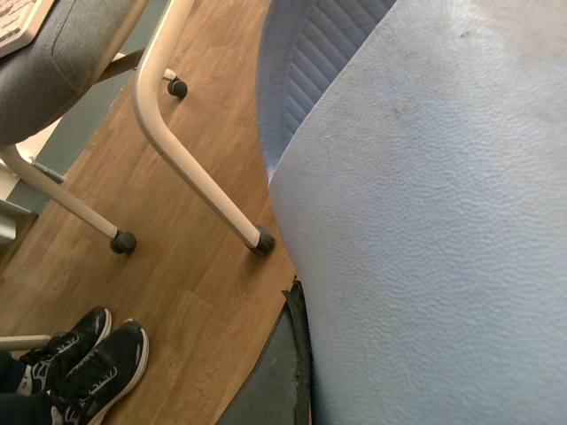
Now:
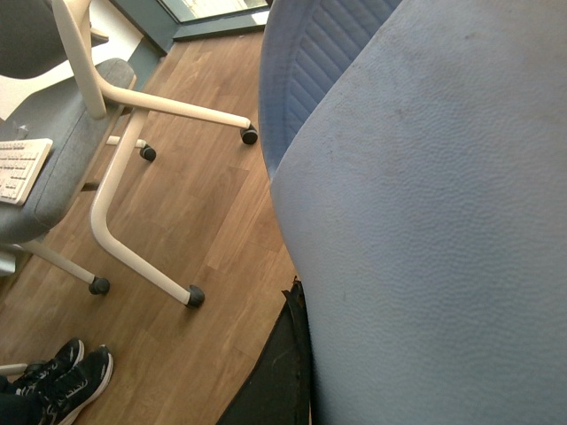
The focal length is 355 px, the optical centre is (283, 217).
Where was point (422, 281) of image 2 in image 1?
moved
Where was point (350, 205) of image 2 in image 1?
moved
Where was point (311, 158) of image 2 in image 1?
moved
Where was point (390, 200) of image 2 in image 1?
moved
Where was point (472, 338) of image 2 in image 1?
moved
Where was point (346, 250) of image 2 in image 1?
moved
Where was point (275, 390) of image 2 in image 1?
on the gripper
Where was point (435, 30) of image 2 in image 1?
moved
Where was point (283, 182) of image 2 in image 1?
moved
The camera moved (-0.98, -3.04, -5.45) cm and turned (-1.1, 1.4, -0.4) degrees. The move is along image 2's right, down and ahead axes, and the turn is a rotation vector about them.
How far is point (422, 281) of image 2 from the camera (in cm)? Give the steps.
In image 1: it moved, so can't triangulate
Depth ≈ 6.2 cm
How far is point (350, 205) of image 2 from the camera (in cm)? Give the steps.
In image 1: it moved, so can't triangulate
Depth ≈ 6.9 cm
